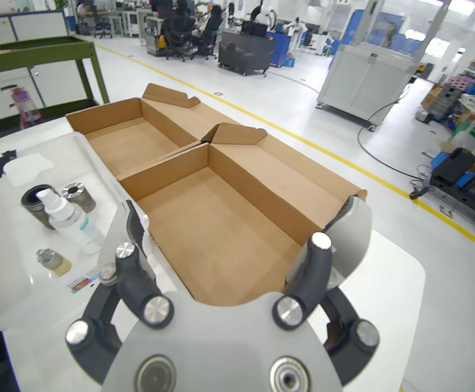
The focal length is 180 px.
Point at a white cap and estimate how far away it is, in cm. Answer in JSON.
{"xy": [58, 207], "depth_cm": 21.9}
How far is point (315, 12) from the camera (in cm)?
599.7
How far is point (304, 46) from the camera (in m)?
6.428
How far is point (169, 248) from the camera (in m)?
0.313
